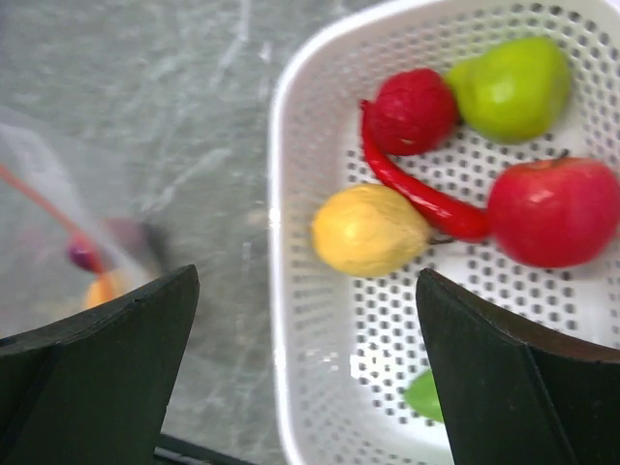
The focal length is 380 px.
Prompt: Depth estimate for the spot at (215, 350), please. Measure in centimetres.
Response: About 39.3 cm from the camera.

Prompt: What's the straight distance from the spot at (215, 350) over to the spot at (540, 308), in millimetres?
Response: Approximately 302 mm.

